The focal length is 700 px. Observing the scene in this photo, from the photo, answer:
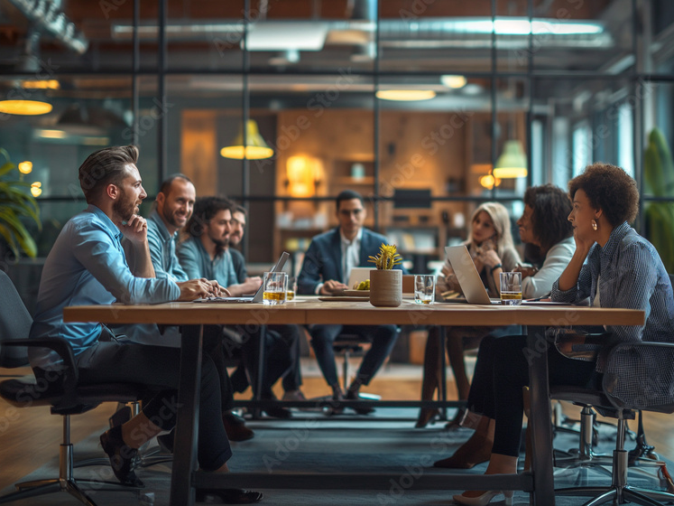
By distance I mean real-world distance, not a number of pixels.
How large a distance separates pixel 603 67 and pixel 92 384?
8.20 meters

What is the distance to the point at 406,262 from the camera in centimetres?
704

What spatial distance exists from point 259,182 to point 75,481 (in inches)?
312

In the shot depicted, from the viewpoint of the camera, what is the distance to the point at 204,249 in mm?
3736

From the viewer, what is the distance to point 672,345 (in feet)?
6.74

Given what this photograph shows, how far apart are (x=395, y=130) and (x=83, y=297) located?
27.2ft

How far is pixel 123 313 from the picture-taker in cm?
175

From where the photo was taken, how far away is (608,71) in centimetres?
864

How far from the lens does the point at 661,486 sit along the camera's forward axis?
2.62m

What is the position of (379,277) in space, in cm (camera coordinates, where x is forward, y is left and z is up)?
(201, -12, -7)

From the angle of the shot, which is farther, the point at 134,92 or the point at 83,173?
the point at 134,92

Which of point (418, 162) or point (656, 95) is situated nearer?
point (656, 95)

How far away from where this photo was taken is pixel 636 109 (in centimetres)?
545

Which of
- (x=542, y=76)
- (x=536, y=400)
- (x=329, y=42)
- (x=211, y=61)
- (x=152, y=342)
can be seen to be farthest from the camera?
(x=211, y=61)

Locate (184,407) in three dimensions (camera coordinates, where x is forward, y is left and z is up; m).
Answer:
(2.04, 0.44, -0.45)

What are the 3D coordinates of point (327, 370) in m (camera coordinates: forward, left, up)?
(3.98, 0.05, -0.67)

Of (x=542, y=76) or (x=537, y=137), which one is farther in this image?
(x=537, y=137)

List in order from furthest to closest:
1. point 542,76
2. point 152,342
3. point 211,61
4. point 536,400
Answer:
point 211,61
point 542,76
point 152,342
point 536,400

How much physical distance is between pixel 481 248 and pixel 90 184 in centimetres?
185

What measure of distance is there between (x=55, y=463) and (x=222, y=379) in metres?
0.96

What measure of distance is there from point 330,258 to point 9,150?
4.11m

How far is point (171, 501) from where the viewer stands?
6.55 ft

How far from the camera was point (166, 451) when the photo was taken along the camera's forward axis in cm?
308
